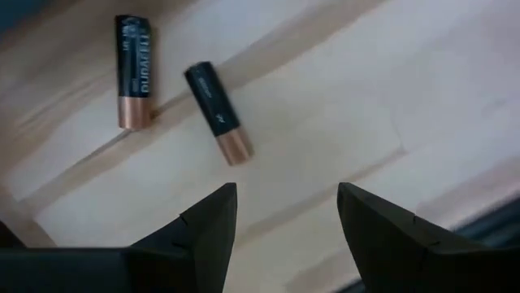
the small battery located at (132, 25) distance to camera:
12 cm
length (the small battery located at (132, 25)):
5 cm
